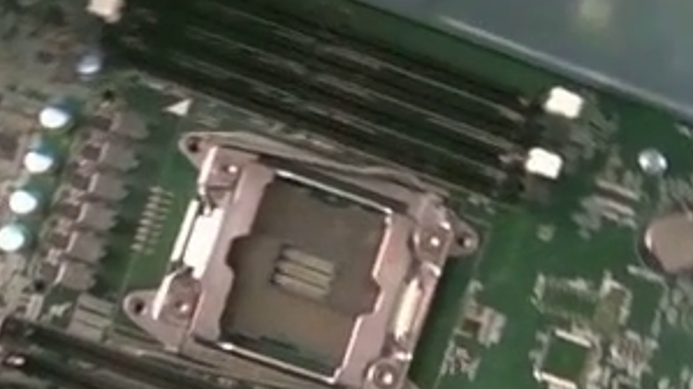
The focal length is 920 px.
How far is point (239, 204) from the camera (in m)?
0.293
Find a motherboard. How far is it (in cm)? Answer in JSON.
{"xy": [256, 276], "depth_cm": 29.8}
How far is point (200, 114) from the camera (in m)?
0.302
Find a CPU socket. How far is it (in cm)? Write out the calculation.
Pixel: (311, 255)
Endpoints: (181, 229), (427, 311)
Size in the image = sqrt((427 - 181)**2 + (311 - 229)**2) = 259 px
Actual size ~ 8.4 cm
Depth = focal length * actual size / size in the image = 920 * 8.4 / 259 = 29.8 cm
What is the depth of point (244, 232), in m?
0.292
